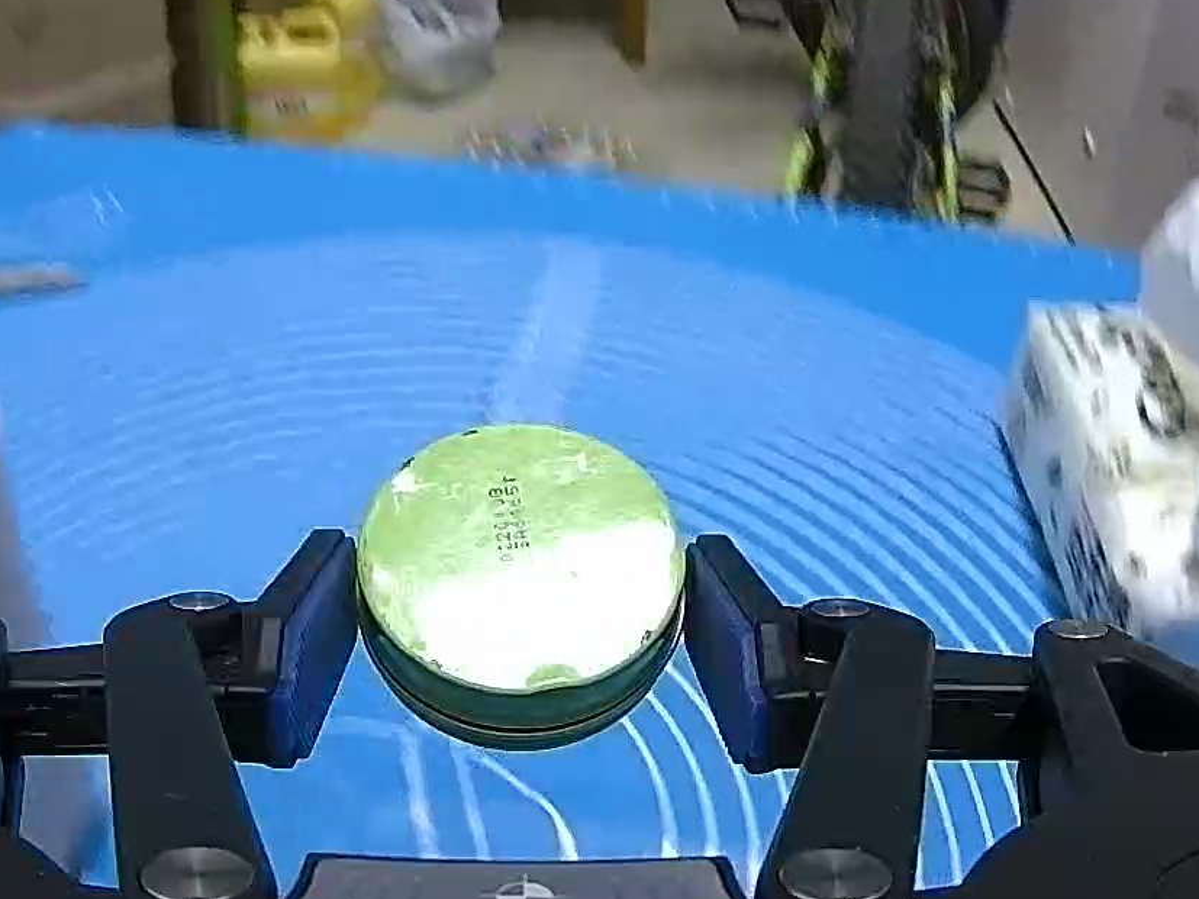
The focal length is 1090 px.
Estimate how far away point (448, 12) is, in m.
1.739
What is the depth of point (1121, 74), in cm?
126.2
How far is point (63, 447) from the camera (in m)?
0.349
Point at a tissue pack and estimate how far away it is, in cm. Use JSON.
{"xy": [1106, 418], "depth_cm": 28.7}
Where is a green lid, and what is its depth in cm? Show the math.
Location: (518, 567)
Edges: (360, 585), (683, 585)
Size in the image = 683 - 360 = 323 px
Real size ≈ 3.8 cm
Distance from the camera = focal length * real size / size in the image = 1090 * 3.8 / 323 = 12.8 cm
